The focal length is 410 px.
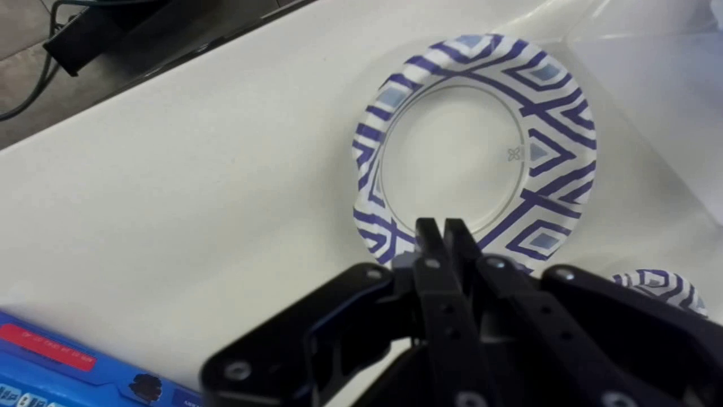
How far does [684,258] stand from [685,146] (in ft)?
0.313

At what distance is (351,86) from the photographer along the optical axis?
23.8 centimetres

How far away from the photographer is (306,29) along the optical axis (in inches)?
8.79

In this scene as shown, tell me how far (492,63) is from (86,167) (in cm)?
22.6

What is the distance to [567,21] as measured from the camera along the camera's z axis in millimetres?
251

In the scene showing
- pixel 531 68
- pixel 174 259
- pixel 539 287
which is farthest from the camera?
pixel 174 259

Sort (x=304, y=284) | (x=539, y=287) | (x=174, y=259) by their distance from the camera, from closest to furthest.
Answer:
(x=539, y=287) < (x=174, y=259) < (x=304, y=284)

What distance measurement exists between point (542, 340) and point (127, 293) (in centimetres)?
24.5

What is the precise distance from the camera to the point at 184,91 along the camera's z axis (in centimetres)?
22.2

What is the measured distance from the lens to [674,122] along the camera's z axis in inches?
11.43

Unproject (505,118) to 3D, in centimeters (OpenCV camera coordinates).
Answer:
(8.9, -5.4, 26.3)

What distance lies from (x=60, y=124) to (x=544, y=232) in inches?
11.35

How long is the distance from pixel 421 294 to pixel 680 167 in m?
0.300

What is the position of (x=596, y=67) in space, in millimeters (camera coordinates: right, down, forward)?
(148, -88, 265)

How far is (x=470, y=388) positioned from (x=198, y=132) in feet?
0.675

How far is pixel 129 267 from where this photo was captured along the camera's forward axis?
24.6cm

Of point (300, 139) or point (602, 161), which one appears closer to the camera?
point (300, 139)

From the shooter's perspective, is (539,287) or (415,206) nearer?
(539,287)

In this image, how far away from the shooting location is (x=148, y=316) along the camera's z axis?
258mm

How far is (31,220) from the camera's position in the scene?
8.96 inches

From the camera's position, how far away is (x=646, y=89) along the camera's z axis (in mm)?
278

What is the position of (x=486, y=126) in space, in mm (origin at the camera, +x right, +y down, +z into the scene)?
(77, -49, 262)

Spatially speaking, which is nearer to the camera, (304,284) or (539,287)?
(539,287)
